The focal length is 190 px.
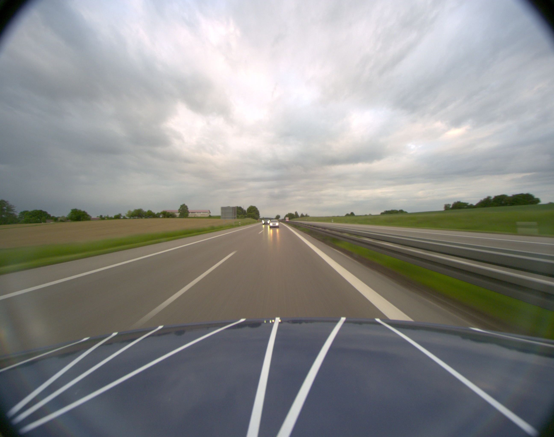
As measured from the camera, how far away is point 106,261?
8643 millimetres

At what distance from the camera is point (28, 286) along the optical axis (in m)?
5.45

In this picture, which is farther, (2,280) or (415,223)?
(415,223)

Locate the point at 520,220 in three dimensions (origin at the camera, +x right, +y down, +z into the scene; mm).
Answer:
(23842, 17, 19113)

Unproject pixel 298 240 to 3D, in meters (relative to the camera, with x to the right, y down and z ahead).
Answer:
(1.50, 1.44, 14.01)

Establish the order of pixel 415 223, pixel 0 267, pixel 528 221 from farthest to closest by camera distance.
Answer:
pixel 415 223, pixel 528 221, pixel 0 267

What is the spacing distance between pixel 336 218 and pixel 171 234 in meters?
68.9

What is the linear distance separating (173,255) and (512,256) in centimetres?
1546

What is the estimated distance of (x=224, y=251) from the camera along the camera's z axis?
10396 mm

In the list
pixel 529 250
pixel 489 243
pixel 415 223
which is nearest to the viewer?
pixel 529 250

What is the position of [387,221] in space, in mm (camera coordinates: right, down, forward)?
(22089, 98, 39150)

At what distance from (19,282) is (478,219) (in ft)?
124

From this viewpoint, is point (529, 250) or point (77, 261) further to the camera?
point (529, 250)

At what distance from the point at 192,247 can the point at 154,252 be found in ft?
6.88

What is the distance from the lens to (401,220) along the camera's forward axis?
118 ft

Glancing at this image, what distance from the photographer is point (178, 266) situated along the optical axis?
728cm

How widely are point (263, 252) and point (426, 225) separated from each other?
28.0 m

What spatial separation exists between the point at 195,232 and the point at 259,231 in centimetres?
862

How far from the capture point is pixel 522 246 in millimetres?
10956

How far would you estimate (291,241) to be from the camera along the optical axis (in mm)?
13419

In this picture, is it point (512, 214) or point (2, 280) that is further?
point (512, 214)

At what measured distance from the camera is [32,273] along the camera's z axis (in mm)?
7093

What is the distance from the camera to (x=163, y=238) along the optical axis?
62.1ft
